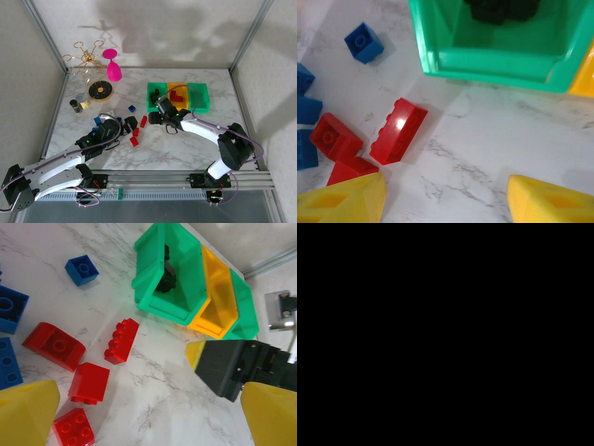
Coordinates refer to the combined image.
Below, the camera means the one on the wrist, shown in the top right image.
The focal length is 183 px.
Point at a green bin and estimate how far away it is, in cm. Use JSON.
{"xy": [436, 46], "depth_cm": 15.6}
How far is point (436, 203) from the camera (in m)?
0.18
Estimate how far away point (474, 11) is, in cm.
17.4
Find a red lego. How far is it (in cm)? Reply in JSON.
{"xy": [398, 131], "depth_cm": 16.8}
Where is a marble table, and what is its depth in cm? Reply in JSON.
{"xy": [506, 139], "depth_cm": 17.1}
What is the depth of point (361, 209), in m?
0.07
